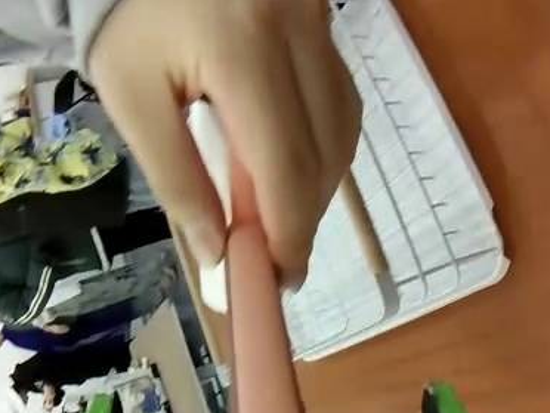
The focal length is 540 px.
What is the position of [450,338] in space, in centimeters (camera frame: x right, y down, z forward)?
(17.7, 13.0, 50.7)

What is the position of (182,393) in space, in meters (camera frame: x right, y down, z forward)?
(-0.383, 0.758, 2.078)

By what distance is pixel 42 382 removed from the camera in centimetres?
396.5

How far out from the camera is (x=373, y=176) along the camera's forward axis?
571 mm

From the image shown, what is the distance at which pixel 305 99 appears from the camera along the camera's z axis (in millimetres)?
191

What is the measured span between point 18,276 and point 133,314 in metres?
2.029

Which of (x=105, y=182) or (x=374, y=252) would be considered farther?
(x=105, y=182)

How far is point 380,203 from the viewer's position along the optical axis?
56.8 centimetres

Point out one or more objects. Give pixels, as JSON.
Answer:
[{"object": "pink handle", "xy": [266, 350]}]

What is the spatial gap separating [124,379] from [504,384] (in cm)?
225.3

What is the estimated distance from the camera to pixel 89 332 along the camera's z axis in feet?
13.164

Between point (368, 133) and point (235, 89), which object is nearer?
point (235, 89)

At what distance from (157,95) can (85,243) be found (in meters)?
2.286

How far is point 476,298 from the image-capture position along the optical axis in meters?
0.470

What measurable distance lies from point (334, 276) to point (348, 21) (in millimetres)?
311

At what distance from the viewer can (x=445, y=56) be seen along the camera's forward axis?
456 millimetres

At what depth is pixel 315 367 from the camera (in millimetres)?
752

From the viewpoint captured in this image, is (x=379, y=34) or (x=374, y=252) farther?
(x=379, y=34)
